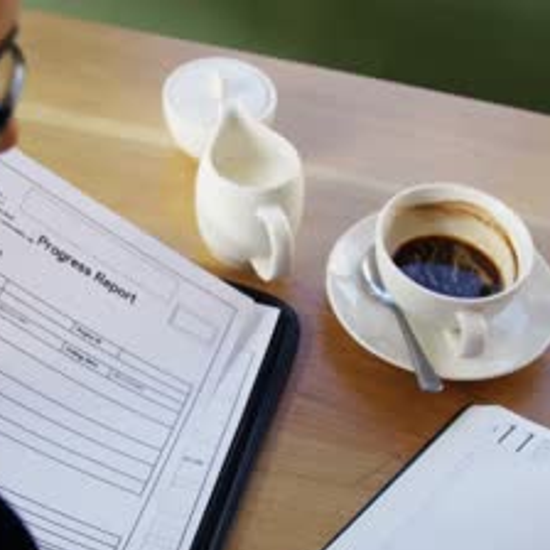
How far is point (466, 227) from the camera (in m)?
0.803
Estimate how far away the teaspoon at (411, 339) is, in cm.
80.2
